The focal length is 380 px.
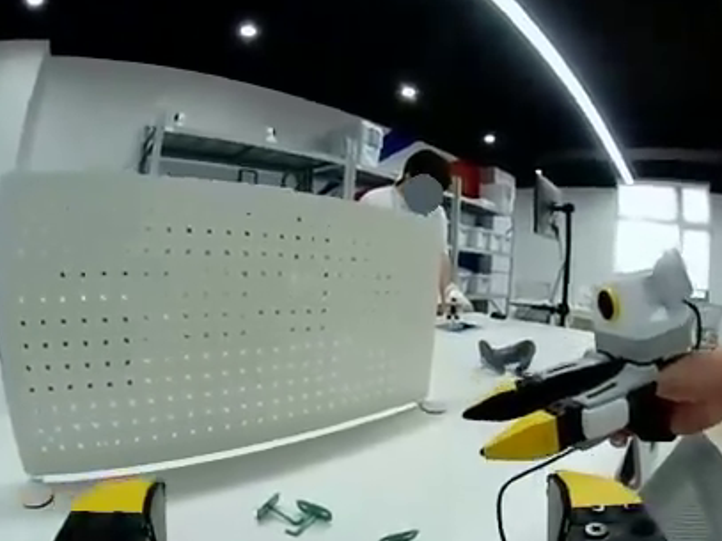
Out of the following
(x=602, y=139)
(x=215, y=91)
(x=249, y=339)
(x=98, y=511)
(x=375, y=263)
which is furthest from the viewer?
(x=602, y=139)

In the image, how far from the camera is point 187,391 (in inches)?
16.45

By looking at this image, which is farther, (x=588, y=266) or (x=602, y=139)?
(x=588, y=266)

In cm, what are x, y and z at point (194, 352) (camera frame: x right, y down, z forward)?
(-20.7, 9.8, 42.4)

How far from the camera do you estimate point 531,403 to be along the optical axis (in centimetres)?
24.9

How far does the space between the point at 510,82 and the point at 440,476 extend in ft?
12.808

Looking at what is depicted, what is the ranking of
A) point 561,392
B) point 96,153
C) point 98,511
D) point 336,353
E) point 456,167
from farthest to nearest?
point 456,167, point 96,153, point 336,353, point 561,392, point 98,511

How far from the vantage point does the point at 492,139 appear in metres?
4.664

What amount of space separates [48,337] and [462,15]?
313.5 cm

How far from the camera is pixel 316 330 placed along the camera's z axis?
544mm

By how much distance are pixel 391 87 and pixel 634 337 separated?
12.836 feet

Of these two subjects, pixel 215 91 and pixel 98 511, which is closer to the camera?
pixel 98 511

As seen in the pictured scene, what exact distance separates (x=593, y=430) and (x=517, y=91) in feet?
13.622

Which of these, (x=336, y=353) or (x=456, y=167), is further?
(x=456, y=167)

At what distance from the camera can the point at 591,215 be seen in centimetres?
495.5

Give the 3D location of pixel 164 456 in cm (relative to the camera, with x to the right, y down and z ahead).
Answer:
(-25.6, 23.6, 39.3)

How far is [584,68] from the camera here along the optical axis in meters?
2.695

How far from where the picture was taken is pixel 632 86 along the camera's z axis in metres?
2.706

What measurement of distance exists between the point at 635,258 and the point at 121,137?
6.291 metres

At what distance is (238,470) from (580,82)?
10.542 feet

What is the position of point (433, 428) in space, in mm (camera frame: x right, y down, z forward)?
(129, 272, 603)

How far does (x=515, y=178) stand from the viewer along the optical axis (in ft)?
17.589

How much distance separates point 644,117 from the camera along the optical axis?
126.73 inches
